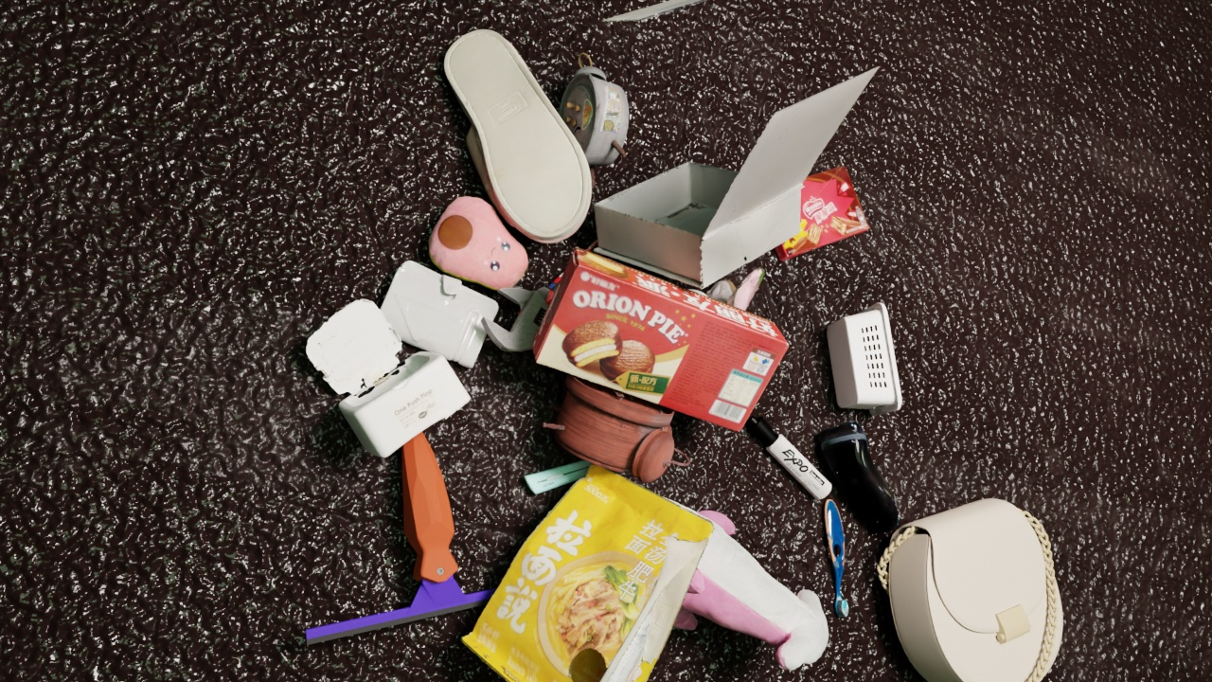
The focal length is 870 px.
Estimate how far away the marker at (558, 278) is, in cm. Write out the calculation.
Edges: (594, 239), (533, 321)
Actual size across the line of sight ~ 11.5 cm
Size in pixels = sqrt((594 - 533)**2 + (321 - 239)**2) = 102 px
Distance from the camera = focal length * actual size / size in pixels = 870 * 11.5 / 102 = 98.1 cm
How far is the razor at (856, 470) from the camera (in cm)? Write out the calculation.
Edges: (833, 427), (879, 533)
Actual size across the line of sight ~ 13.7 cm
Size in pixels = sqrt((879 - 833)**2 + (533 - 427)**2) = 116 px
Distance from the camera = focal length * actual size / size in pixels = 870 * 13.7 / 116 = 102.8 cm
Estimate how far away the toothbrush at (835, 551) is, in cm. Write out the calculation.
Edges: (830, 498), (844, 618)
Actual size across the line of sight ~ 14.0 cm
Size in pixels = sqrt((844 - 830)**2 + (618 - 498)**2) = 121 px
Distance from the camera = focal length * actual size / size in pixels = 870 * 14.0 / 121 = 100.7 cm
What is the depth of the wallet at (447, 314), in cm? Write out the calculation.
Edges: (385, 295), (486, 337)
Actual size across the line of sight ~ 11.6 cm
Size in pixels = sqrt((486 - 385)**2 + (337 - 295)**2) = 109 px
Distance from the camera = focal length * actual size / size in pixels = 870 * 11.6 / 109 = 92.6 cm
